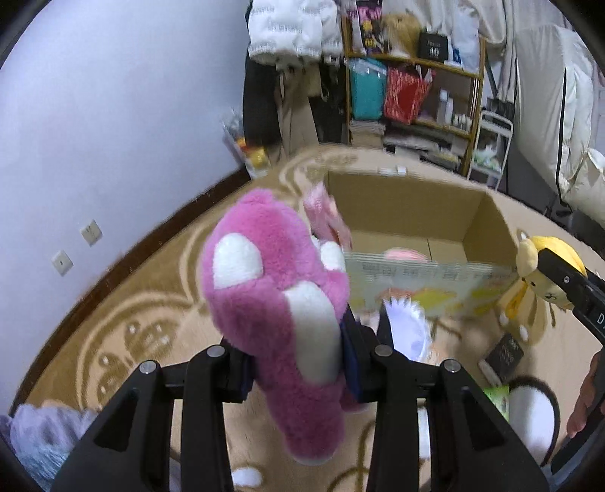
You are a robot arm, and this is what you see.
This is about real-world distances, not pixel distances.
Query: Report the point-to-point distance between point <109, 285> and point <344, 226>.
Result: approx. 1165 millimeters
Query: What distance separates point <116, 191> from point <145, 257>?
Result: approx. 375 millimeters
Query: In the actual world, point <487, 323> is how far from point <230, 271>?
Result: approx. 339 millimeters
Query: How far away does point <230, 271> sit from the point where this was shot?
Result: approx. 69 millimeters
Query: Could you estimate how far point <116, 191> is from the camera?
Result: approx. 781 millimeters
